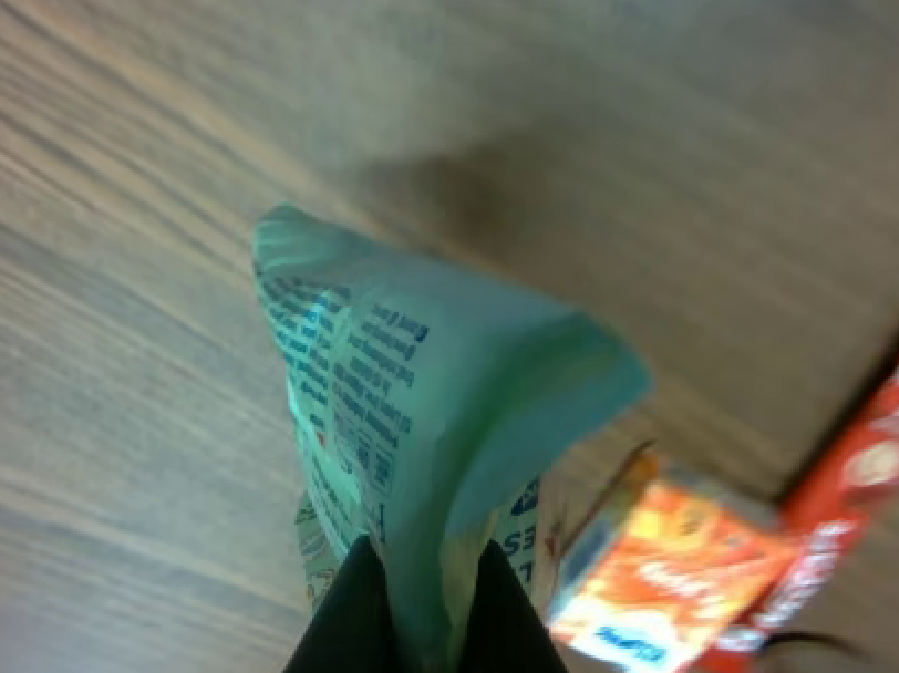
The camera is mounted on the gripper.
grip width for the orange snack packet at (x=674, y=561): 64 mm
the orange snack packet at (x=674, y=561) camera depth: 251 mm
